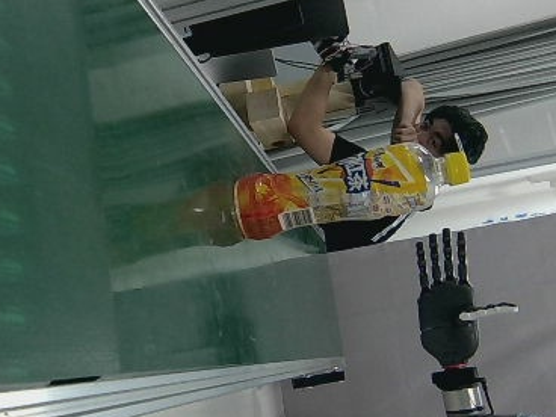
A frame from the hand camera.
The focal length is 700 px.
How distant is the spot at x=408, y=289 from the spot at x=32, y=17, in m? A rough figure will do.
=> Somewhere around 1.58 m.
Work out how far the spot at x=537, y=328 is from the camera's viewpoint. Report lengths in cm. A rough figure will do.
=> 172 cm, roughly.
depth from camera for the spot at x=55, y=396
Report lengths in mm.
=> Estimated at 258 mm.
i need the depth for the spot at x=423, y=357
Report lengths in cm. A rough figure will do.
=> 174 cm or so.
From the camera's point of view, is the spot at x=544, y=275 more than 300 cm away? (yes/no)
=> No
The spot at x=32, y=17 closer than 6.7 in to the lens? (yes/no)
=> No
